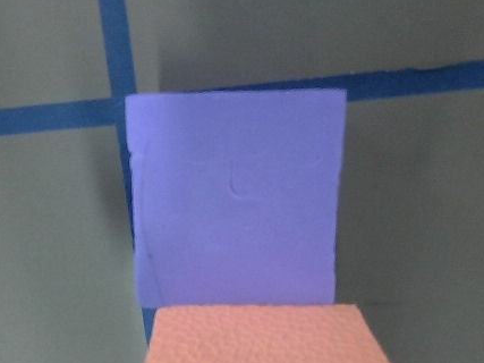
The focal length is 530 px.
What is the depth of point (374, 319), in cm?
22.1
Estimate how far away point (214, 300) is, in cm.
15.4
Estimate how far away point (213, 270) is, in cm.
15.2
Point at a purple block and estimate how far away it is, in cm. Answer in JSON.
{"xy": [235, 170], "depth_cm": 14.4}
